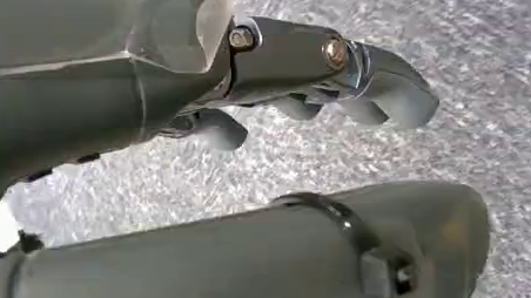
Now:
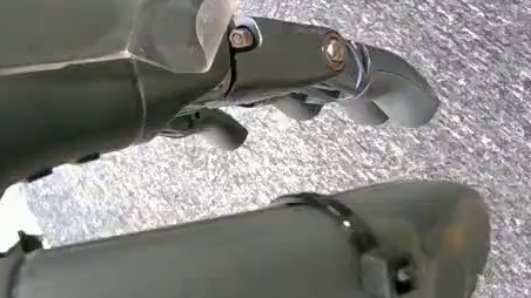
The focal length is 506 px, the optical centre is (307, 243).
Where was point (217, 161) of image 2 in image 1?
[212, 160]
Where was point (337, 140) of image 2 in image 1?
[337, 133]
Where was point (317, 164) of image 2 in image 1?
[316, 159]
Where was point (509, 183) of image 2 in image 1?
[517, 169]
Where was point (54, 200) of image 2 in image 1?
[41, 208]
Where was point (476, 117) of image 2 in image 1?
[481, 104]
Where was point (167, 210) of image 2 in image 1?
[160, 213]
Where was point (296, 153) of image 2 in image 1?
[294, 148]
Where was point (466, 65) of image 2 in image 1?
[469, 50]
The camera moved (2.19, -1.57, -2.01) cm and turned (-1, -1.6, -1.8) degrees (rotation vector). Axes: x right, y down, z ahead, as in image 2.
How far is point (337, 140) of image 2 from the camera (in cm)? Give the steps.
Same point in image 1: (337, 133)
Lens distortion: small
Without the rotation = (337, 133) rotated by (1, 1.6, 1.8) degrees = (355, 125)
Disparity in x = 355 − 337 = 18 px
Pixels from centre = 355 − 307 = 48 px
Depth = (focal length × move right − pixels from centre × move ahead) ÷ disparity = (506 × 2.19 − 48 × (-2.01)) ÷ 18 = (1108.14 − (-96.48)) ÷ 18 = 1204.62 ÷ 18 = 66.9 cm
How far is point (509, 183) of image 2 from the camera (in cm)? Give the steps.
Same point in image 1: (517, 169)
Lens distortion: small
Without the rotation = (517, 169) rotated by (1, 1.6, 1.8) degrees = (537, 166)
Disparity in x = 537 − 509 = 28 px
Pixels from centre = 537 − 307 = 230 px
Depth = (focal length × move right − pixels from centre × move ahead) ÷ disparity = (506 × 2.19 − 230 × (-2.01)) ÷ 28 = (1108.14 − (-462.3)) ÷ 28 = 1570.44 ÷ 28 = 56.1 cm
